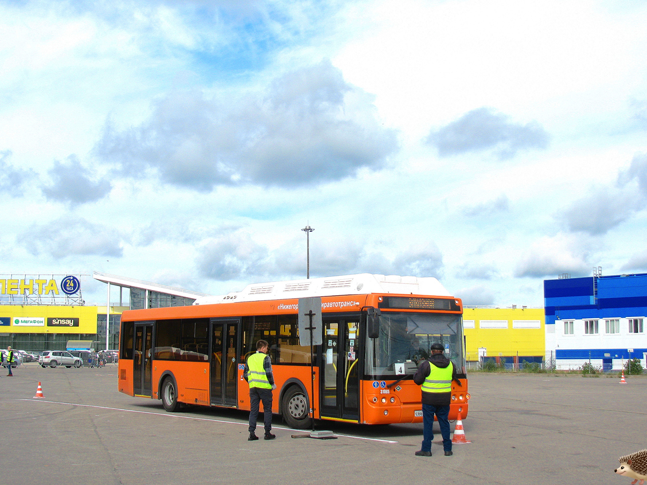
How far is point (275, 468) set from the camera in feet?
30.6

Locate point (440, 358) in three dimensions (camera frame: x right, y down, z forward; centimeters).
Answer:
(181, 178, 1054)

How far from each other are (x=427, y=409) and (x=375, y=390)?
6.08 ft

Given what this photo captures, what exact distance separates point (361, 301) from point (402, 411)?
212 centimetres

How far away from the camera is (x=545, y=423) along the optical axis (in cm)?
1543

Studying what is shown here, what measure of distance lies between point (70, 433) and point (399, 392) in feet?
20.8

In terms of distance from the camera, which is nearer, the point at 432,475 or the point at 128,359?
the point at 432,475

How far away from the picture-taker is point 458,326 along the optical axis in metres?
13.5

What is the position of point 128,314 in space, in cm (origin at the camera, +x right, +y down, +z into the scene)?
(-567, 209, 1984)

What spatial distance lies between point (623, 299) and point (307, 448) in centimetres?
5751

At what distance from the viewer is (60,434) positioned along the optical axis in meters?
12.9

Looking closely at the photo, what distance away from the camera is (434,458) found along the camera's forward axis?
33.2 feet

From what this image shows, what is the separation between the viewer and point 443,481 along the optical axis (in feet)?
27.3

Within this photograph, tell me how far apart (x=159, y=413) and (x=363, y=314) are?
7616mm

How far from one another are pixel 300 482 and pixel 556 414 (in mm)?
11377

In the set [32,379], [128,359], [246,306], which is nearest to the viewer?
[246,306]

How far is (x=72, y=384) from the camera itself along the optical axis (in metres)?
31.3

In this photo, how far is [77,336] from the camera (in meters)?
74.9

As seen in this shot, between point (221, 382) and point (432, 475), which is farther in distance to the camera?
point (221, 382)

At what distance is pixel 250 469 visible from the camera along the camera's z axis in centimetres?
918

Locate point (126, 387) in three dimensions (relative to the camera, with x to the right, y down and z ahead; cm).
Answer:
(-566, 418, 1964)

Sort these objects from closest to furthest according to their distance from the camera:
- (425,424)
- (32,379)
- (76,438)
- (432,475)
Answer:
(432,475) < (425,424) < (76,438) < (32,379)

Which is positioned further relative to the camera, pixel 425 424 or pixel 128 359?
pixel 128 359
